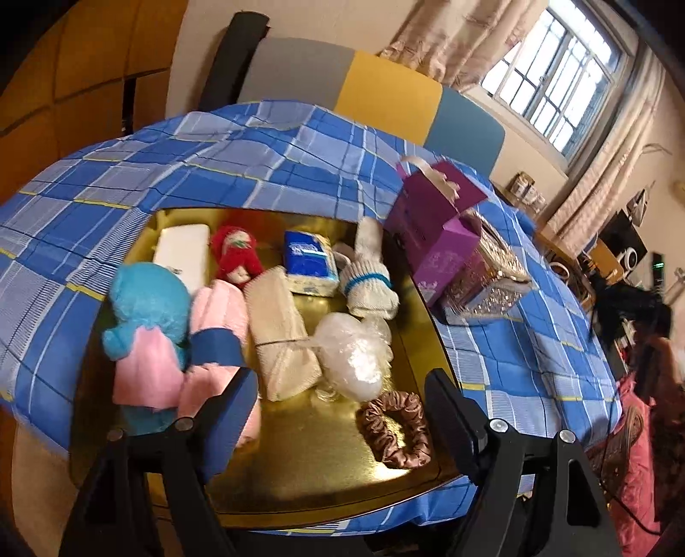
* **nearer of the checked sheet at (x=266, y=158) and the gold box at (x=492, y=278):** gold box
* **sensor-to-matt beige cloth roll at (x=281, y=330) distance (centimetres):** 21
* **camera-to-gold tray at (x=300, y=471) distance (centimetres):** 16
* **depth of the purple box at (x=433, y=222) (centimetres):** 24
* **nearer the camera, the fuzzy blue plush toy at (x=146, y=308) or point (x=321, y=247):** fuzzy blue plush toy at (x=146, y=308)
